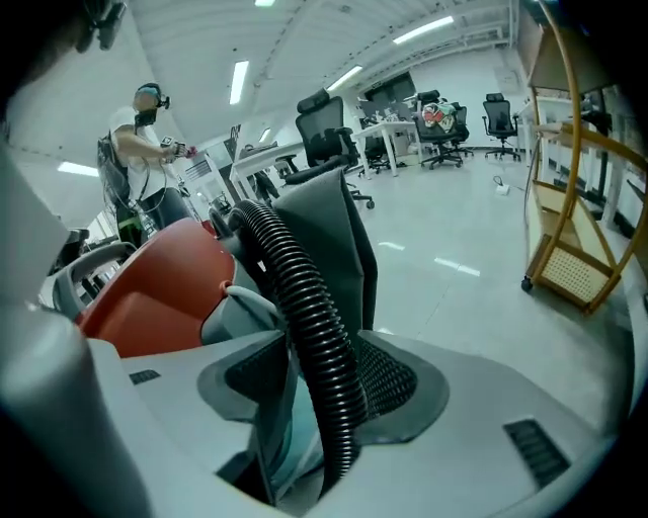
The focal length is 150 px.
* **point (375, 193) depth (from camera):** 152.0 cm.
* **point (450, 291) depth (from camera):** 40.4 cm.
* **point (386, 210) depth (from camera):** 107.3 cm.
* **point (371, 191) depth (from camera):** 165.7 cm.
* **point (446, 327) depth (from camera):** 33.1 cm.
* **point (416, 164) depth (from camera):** 231.0 cm.
